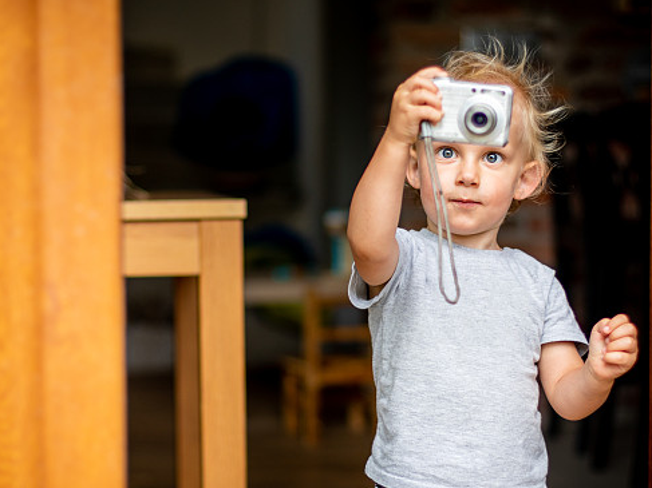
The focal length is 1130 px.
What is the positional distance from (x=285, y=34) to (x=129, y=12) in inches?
31.8

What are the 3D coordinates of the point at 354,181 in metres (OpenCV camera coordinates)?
(0.13, -0.28, 5.02)

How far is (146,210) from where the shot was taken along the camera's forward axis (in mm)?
1645

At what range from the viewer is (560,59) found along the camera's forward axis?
14.0ft

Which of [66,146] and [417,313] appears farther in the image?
[417,313]

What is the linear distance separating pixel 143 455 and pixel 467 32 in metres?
1.98

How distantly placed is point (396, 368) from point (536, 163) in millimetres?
300

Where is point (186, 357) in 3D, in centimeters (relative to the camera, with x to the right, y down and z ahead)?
(-30, 25, 248)

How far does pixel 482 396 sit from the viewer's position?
4.18 ft

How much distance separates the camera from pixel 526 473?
4.23 feet

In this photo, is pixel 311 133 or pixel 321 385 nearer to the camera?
pixel 321 385

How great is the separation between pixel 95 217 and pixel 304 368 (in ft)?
9.02

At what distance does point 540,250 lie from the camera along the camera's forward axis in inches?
166

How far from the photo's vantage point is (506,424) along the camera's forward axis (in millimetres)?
1277

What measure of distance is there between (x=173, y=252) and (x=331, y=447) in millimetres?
2036

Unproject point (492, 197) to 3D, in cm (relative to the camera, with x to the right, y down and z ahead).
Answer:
(19, -5, 129)

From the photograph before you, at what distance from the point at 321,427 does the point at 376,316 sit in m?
2.61

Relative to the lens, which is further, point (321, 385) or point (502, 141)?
point (321, 385)

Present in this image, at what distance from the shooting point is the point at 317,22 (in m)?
5.36

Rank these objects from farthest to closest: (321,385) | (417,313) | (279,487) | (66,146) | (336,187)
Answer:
(336,187) > (321,385) > (279,487) > (417,313) > (66,146)

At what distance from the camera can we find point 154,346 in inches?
212

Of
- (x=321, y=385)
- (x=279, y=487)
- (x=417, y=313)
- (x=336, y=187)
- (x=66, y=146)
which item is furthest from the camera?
(x=336, y=187)

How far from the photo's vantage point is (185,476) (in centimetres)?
239
